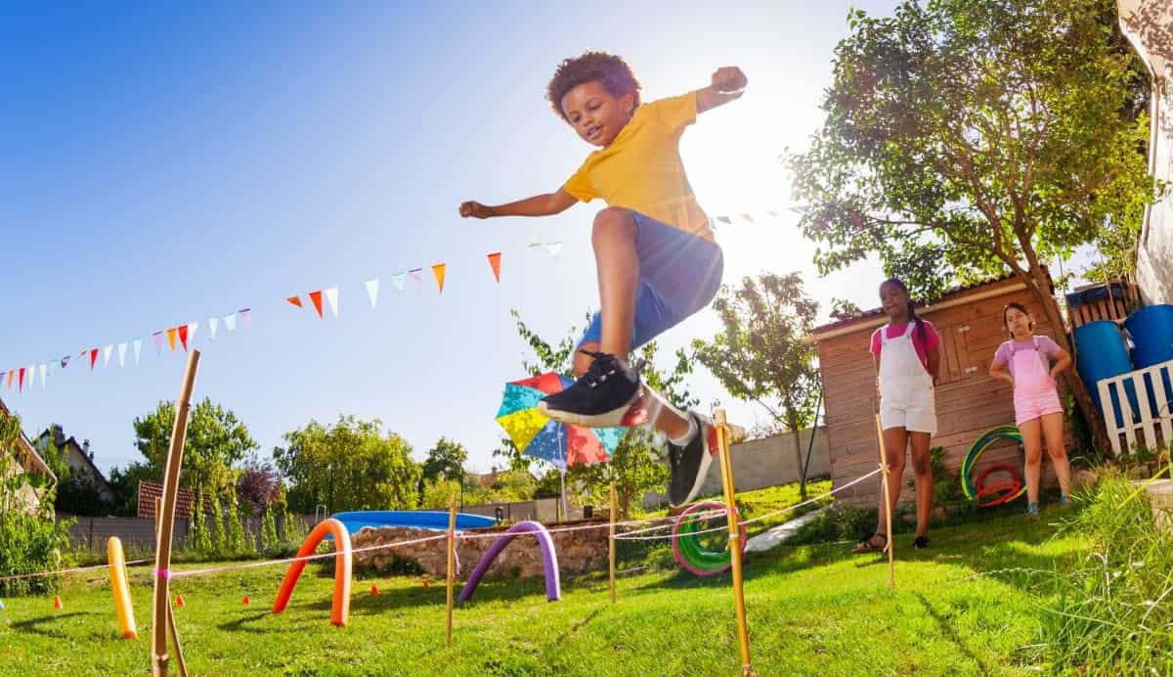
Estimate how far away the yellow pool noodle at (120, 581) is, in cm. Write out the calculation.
Edges: (112, 536), (129, 639)
True size ≈ 38.9 cm
Apparent size = √((129 − 112)² + (639 − 536)²) = 104 px
Focal length ≈ 850 px
Depth = focal length × true size / apparent size = 850 × 38.9 / 104 = 317.9 cm
